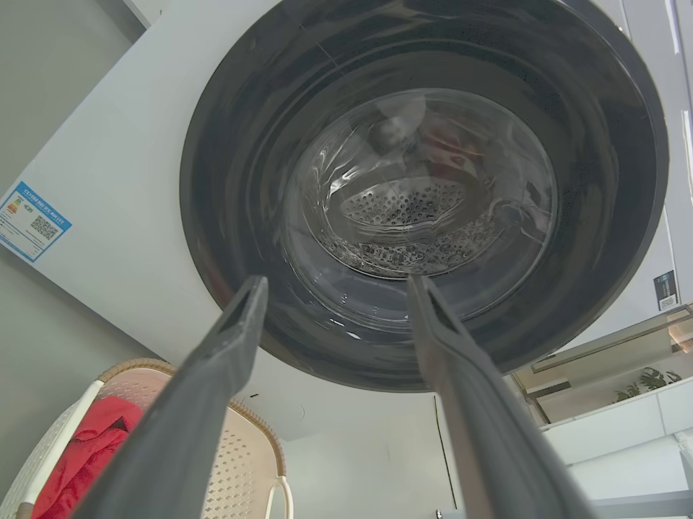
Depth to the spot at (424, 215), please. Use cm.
Its depth is about 41.3cm.
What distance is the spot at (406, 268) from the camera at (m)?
Close to 0.456m.
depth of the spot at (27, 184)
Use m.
Maybe 0.356m.
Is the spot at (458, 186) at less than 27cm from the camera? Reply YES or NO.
NO.
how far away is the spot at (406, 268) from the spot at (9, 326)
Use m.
I get 0.487m.
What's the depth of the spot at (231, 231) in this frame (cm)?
35.5cm, roughly.
